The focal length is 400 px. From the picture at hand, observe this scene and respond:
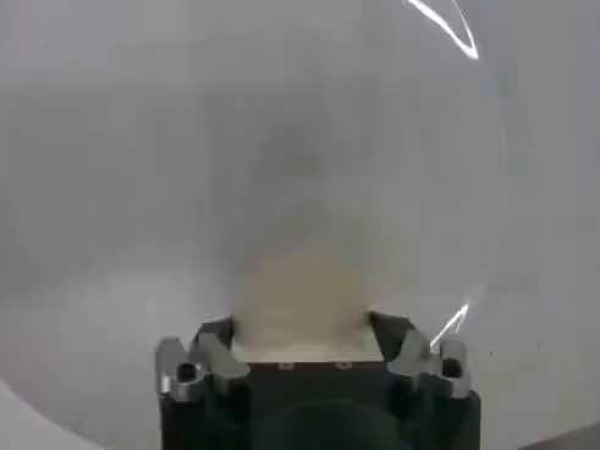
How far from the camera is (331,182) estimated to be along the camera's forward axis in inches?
9.30

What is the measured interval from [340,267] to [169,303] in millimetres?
100

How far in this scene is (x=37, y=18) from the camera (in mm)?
184

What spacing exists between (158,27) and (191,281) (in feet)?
0.442

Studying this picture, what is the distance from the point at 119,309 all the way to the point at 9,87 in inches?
4.72

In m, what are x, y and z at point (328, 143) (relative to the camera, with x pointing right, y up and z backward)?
(0.016, 0.047, -0.234)

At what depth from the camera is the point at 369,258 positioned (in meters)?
0.245

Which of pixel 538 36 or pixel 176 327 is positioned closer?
pixel 176 327

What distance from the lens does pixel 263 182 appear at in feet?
0.740

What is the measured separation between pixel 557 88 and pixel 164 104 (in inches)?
10.46

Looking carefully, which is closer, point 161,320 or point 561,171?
point 161,320

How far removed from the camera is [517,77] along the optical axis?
27.4 centimetres

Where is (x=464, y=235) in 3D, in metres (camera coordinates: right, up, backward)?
(0.106, -0.007, -0.260)

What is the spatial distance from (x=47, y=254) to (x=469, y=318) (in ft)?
0.847

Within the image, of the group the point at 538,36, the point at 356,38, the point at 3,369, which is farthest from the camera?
the point at 538,36

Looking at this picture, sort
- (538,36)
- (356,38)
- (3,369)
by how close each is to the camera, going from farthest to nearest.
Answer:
(538,36) → (356,38) → (3,369)

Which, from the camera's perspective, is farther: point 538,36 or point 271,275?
point 538,36

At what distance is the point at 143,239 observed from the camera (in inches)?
8.17

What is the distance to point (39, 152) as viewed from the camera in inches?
7.48

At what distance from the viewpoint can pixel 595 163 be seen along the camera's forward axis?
29.8 cm

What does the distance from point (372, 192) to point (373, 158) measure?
0.067 feet

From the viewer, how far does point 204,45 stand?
0.692ft

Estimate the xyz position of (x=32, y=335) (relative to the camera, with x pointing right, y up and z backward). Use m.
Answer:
(-0.134, -0.055, -0.193)
